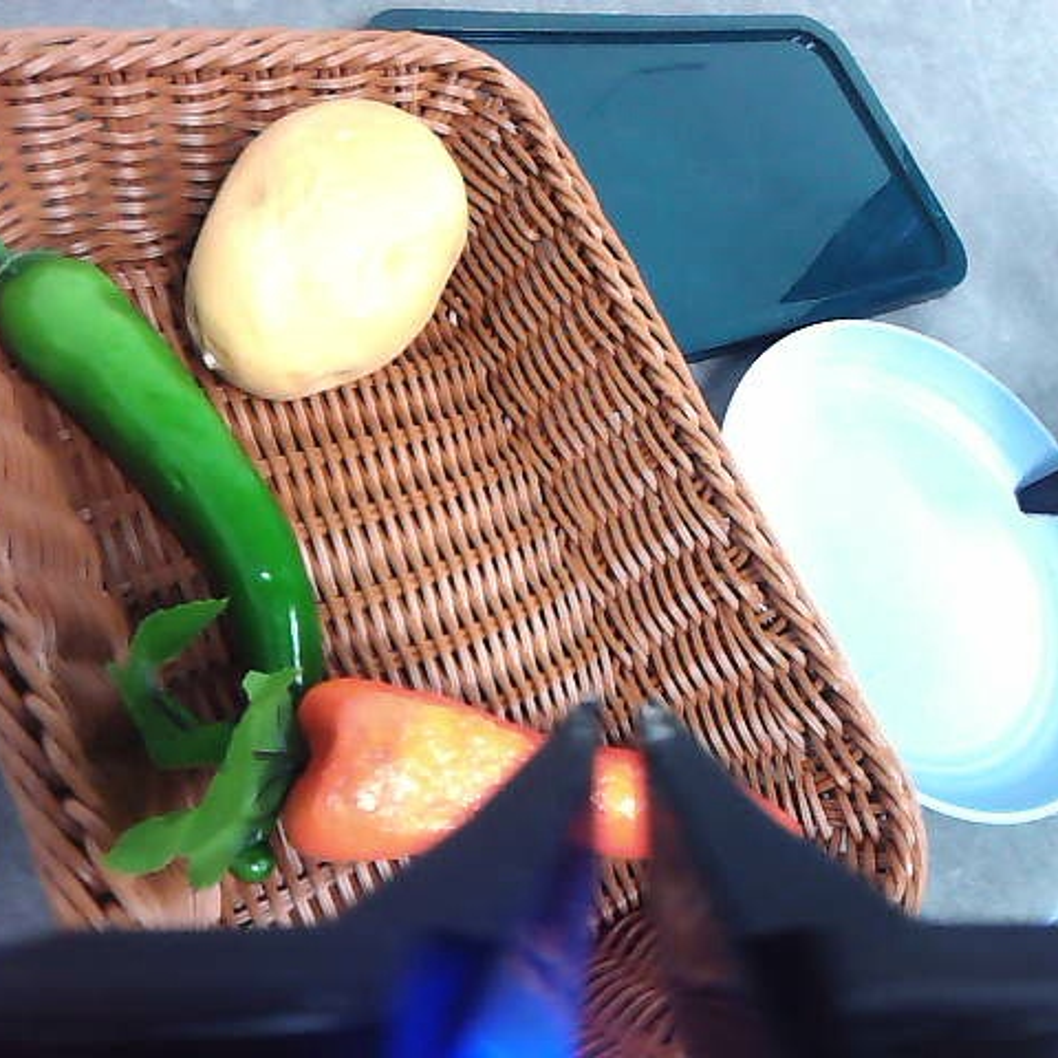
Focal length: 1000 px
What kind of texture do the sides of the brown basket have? Woven wicker strands
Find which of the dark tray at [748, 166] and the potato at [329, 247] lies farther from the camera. dark tray
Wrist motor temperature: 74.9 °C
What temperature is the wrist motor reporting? The wrist motor is reporting 74.9 °C.
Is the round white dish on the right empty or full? Empty
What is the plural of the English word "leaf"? Leaves
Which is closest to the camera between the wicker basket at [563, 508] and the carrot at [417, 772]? carrot
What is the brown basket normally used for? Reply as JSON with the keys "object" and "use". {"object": "brown basket", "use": "holding and carrying items such as food"}
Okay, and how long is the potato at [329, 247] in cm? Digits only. 8.9
